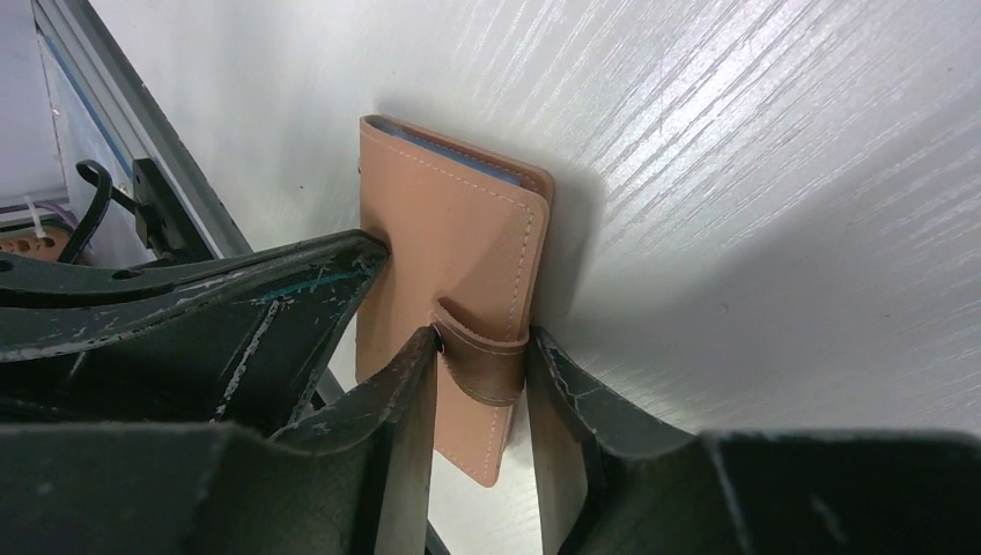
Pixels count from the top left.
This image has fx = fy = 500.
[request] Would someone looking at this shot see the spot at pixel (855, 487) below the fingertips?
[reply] Yep.
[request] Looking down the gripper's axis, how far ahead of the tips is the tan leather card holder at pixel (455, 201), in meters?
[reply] 0.022 m.
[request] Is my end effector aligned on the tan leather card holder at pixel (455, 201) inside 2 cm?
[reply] Nope.
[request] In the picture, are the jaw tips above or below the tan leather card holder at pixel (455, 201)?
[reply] Below.
